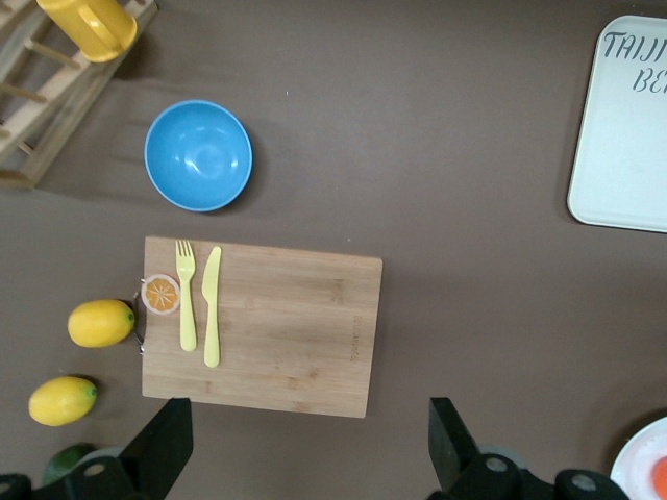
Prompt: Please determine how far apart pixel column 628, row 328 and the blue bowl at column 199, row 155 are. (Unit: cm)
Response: 65

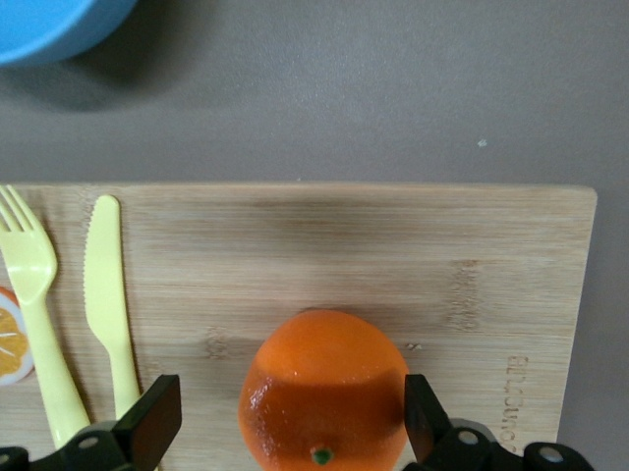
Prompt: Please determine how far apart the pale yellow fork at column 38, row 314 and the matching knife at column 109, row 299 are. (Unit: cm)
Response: 4

